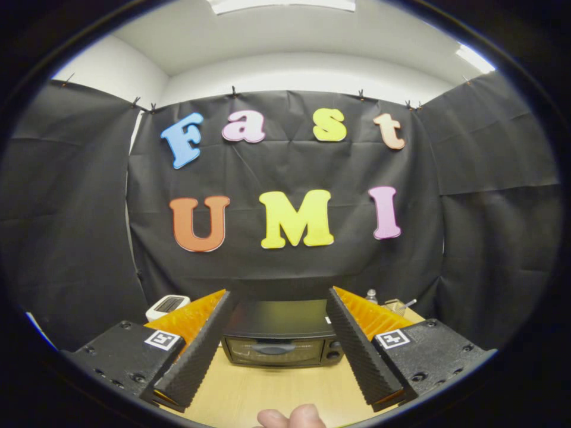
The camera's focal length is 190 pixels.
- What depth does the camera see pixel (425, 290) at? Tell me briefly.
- Estimated at 87.3 cm.
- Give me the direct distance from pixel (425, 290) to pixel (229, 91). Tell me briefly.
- Just about 203.2 cm.
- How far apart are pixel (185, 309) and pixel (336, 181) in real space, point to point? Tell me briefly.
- approx 97.4 cm
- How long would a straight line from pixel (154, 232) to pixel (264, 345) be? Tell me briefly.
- 82.8 cm
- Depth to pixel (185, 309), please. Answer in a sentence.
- The camera is 10.1 cm from pixel (185, 309).
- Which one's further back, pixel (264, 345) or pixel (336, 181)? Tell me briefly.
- Farther: pixel (336, 181)
